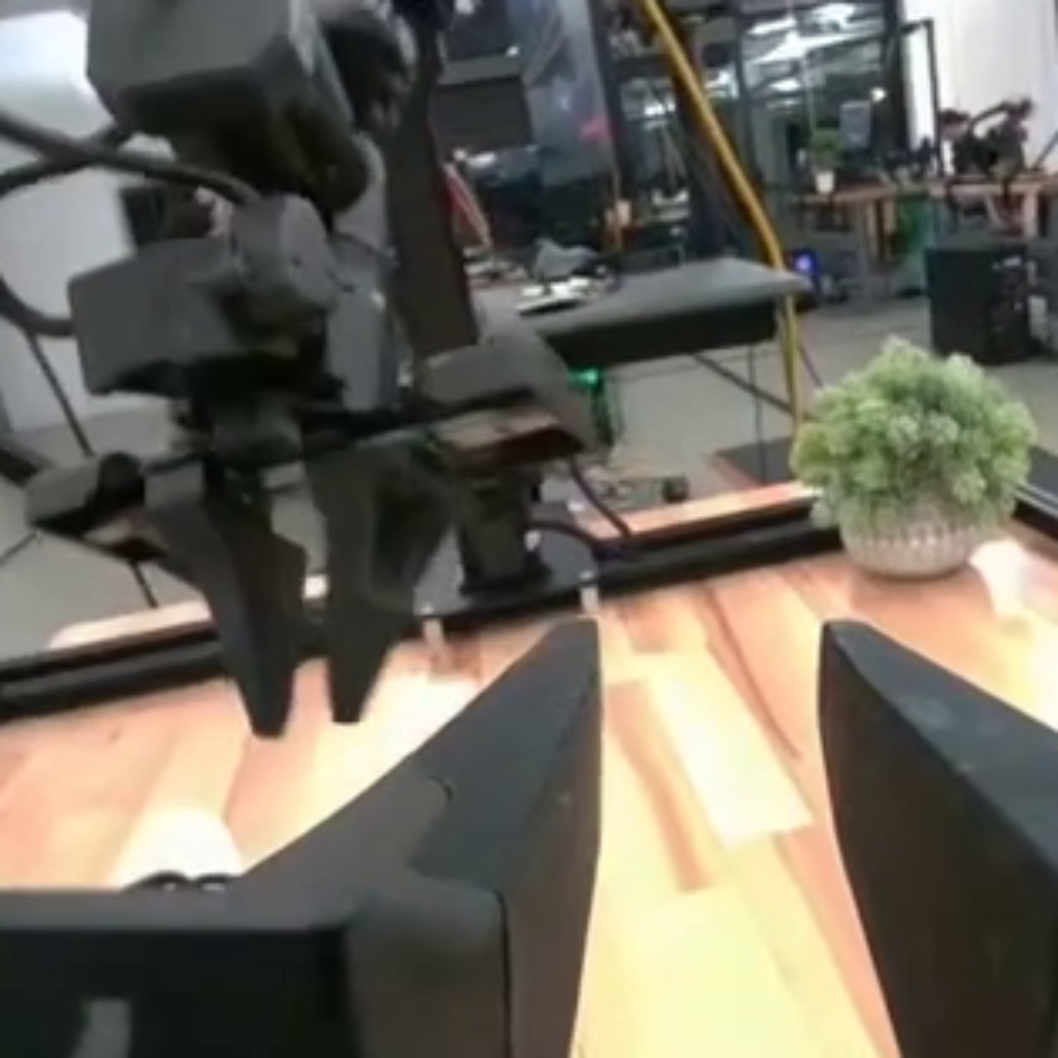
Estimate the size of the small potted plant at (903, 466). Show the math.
Real span ≈ 13.0 cm
Endpoints: (840, 535), (986, 377)
Apparent span = √((986 − 840)² + (535 − 377)²) = 215 px
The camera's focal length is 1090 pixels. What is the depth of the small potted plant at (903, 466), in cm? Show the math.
Depth = focal length × real span ÷ apparent span = 1090 × 13.0 ÷ 215 = 65.9 cm
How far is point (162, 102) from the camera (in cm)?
28.9
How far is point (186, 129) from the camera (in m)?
0.298
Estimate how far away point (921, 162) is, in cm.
528.0
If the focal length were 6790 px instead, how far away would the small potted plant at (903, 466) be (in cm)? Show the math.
Depth = focal length × real span ÷ apparent span = 6790 × 13.0 ÷ 215 = 410.6 cm
